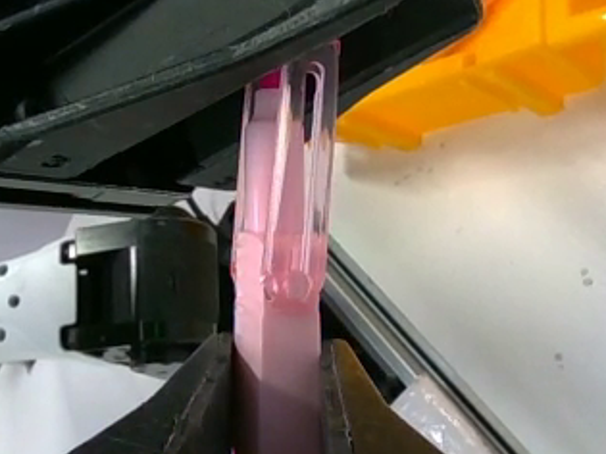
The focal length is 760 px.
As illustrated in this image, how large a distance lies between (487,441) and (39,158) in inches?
11.97

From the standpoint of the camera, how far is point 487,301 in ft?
1.295

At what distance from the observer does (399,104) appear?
0.386m

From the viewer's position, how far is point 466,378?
395 mm

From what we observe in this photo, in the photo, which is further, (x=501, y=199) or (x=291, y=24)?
(x=501, y=199)

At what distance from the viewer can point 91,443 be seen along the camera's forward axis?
0.298 ft

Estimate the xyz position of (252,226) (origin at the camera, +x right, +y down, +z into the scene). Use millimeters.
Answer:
(-9, 0, 130)

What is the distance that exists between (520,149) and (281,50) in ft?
0.986

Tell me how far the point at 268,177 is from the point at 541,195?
11.15 inches

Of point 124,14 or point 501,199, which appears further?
point 501,199

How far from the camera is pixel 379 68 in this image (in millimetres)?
142

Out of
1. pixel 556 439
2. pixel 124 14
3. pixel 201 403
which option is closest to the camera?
pixel 201 403

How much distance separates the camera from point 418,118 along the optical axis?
0.413m

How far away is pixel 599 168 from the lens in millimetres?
363

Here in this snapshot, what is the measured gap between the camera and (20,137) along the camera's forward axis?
0.130 m

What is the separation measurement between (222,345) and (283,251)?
0.022 metres

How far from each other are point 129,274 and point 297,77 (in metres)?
0.267

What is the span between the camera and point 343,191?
48.5 centimetres

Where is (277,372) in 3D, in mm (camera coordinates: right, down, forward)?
(-4, 24, 125)

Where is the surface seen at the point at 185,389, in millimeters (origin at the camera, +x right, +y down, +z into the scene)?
(-17, 24, 112)

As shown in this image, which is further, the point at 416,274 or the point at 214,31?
the point at 416,274

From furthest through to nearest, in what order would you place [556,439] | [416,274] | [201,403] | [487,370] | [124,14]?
[416,274] > [487,370] > [556,439] > [124,14] > [201,403]

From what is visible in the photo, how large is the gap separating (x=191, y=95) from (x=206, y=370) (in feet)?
0.149
